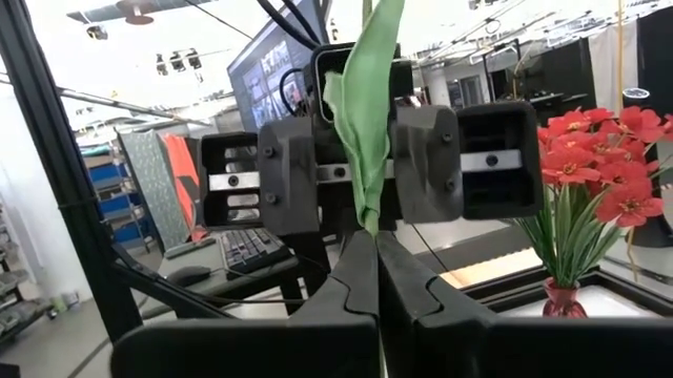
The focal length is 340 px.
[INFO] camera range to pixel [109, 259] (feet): 1.5
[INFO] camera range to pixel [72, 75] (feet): 12.0
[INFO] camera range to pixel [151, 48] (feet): 13.1
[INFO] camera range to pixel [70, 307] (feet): 11.4
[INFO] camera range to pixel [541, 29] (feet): 14.8
